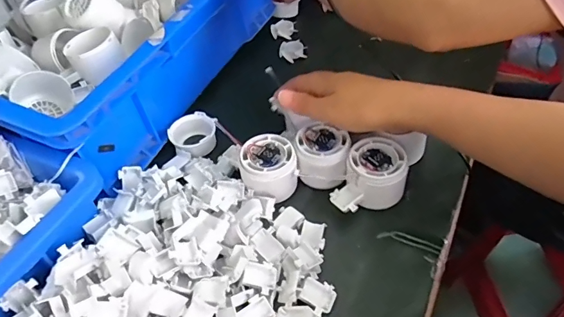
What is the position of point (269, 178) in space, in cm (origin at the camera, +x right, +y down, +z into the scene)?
(-1.2, 1.9, 41.5)

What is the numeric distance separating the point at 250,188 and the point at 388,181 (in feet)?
0.446

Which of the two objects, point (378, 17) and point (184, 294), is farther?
point (378, 17)

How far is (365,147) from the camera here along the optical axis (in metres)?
0.425

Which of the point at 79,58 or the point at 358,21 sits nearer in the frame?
the point at 358,21

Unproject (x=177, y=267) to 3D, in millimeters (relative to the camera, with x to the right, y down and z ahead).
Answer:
(-86, 90, 351)

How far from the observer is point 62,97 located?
48.1 cm

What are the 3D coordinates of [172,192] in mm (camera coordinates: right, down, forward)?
(-109, 34, 424)

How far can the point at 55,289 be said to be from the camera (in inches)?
13.06

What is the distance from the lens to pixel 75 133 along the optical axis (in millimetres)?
380

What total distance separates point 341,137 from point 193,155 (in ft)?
0.562

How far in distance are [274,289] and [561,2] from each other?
1.062 ft

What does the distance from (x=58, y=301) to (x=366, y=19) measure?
1.160ft

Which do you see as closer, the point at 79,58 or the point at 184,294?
the point at 184,294

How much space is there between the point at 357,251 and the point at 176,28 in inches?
11.71

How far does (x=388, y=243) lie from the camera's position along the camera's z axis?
0.404 metres

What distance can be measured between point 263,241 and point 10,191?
25.0 centimetres

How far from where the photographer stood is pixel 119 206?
0.411 metres

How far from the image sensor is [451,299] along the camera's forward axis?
3.398 feet

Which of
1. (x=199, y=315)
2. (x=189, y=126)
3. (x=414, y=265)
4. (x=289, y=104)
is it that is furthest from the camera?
(x=189, y=126)

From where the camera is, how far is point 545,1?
0.326m

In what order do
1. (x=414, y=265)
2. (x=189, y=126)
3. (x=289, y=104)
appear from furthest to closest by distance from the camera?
1. (x=189, y=126)
2. (x=289, y=104)
3. (x=414, y=265)

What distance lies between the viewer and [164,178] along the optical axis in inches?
16.94
